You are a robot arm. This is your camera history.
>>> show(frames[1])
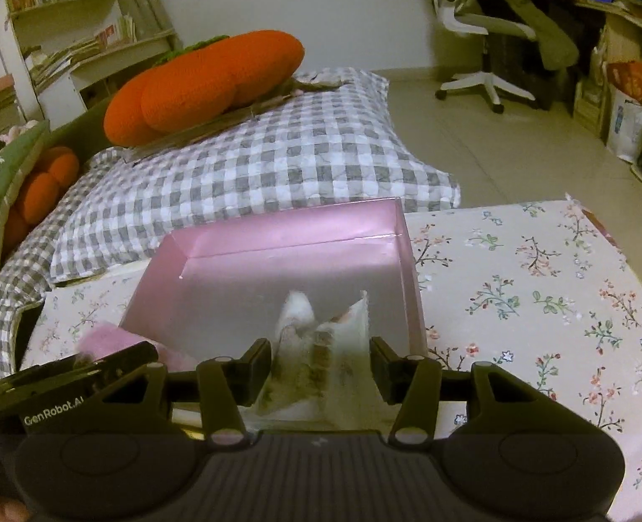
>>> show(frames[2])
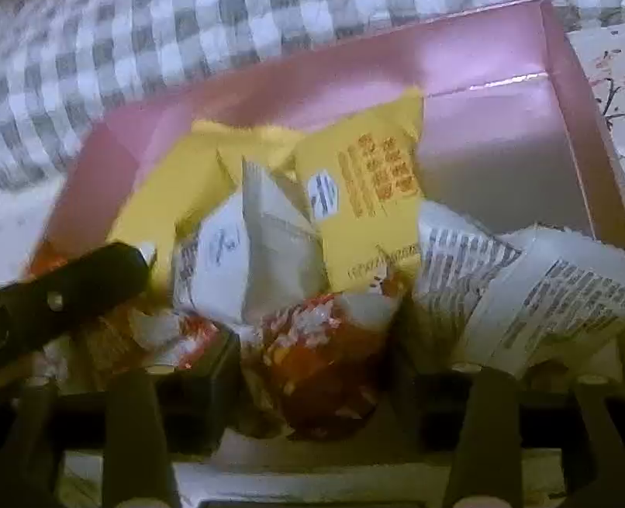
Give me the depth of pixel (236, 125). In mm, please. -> About 305 millimetres from the camera.
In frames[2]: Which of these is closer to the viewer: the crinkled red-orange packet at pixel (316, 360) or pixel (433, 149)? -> The crinkled red-orange packet at pixel (316, 360) is nearer.
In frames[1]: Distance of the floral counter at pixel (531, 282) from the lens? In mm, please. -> I'd estimate 231 millimetres.
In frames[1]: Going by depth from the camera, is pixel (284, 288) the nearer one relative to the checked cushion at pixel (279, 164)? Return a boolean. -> true
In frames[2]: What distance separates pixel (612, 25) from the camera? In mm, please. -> That's 272 millimetres.
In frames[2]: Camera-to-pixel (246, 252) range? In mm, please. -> 183 millimetres.
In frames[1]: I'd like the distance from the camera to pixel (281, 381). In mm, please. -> Pixel (281, 381) sits about 120 millimetres away.
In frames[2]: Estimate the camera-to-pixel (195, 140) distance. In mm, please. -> Approximately 261 millimetres.
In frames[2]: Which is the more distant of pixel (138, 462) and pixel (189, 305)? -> I'd go with pixel (189, 305).
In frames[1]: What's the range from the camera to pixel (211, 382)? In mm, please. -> Looks like 77 millimetres.
